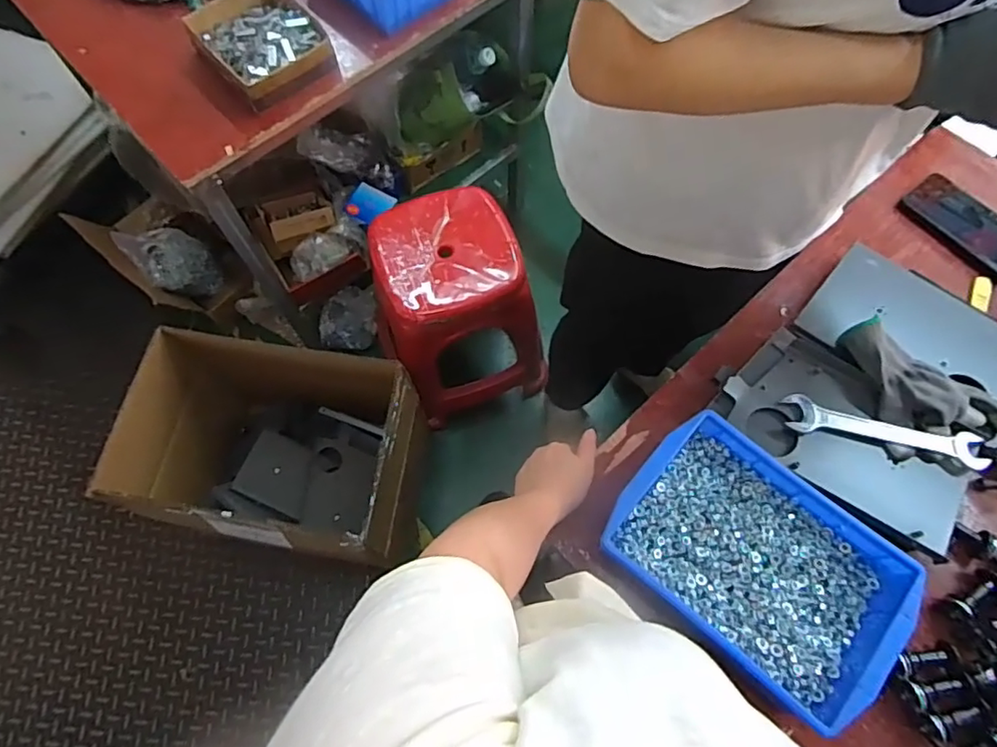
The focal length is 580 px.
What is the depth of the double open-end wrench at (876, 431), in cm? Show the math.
Edges: (779, 404), (981, 449)
Actual size parallel to the image plane ≈ 21.4 cm
Size in pixels = √((981 - 779)² + (449 - 404)²) = 207 px
Distance from the camera = focal length × actual size / size in pixels = 580 × 21.4 / 207 = 60.0 cm
